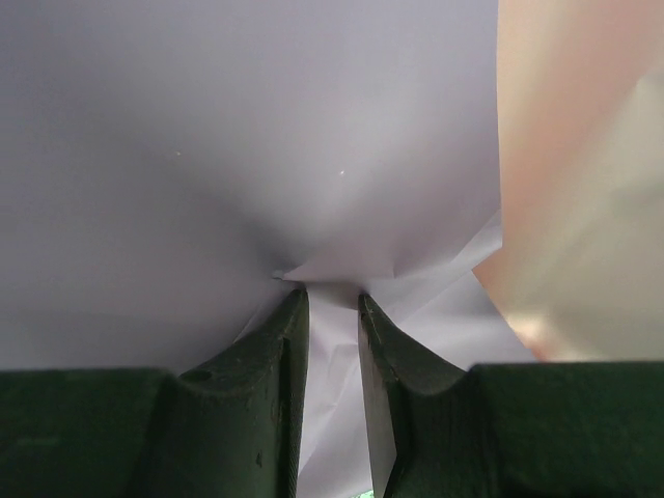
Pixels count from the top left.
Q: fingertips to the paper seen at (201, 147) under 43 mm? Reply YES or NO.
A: NO
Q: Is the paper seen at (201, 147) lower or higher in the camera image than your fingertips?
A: higher
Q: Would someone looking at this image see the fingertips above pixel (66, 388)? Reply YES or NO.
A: YES
